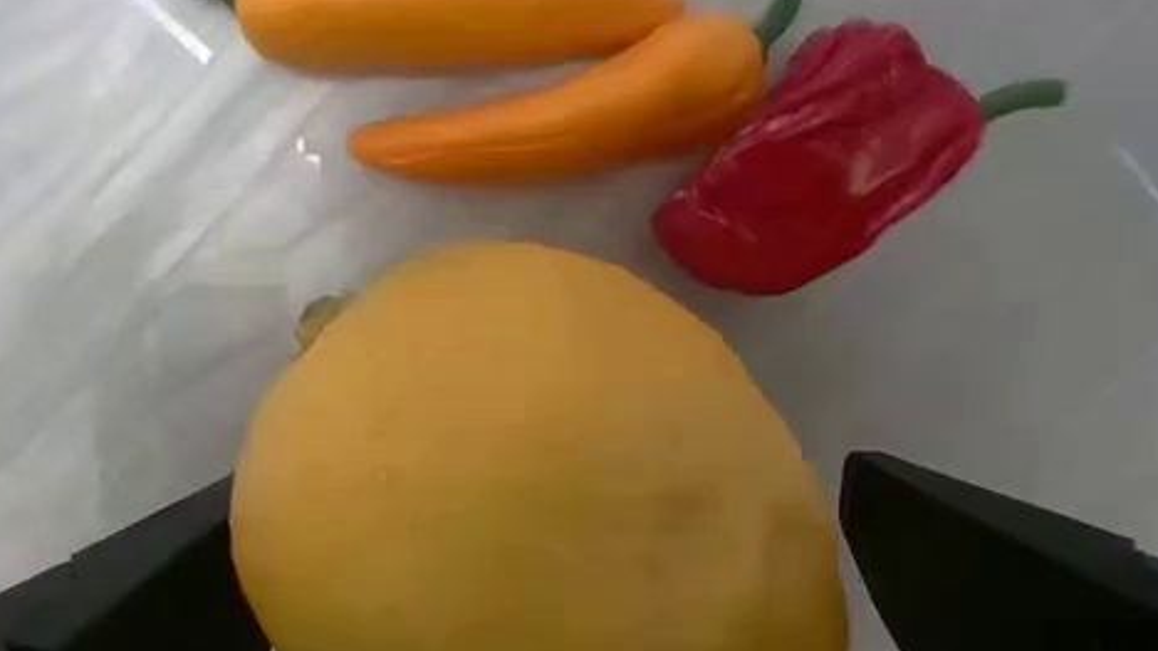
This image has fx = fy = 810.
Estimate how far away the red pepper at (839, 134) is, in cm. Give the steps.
Actual size ~ 2.3 cm
Opposite edges: (786, 65), (903, 218)
Size in pixels = sqrt((903 - 786)**2 + (218 - 65)**2) = 193 px
Depth = focal length * actual size / size in pixels = 810 * 2.3 / 193 = 9.7 cm
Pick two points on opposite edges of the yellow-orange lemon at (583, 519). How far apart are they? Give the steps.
Actual size ~ 5.7 cm
Opposite edges: (231, 519), (830, 519)
Size in pixels = 830 - 231 = 599 px
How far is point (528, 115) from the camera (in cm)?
9.6
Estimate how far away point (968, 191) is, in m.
0.113
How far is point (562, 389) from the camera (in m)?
0.070
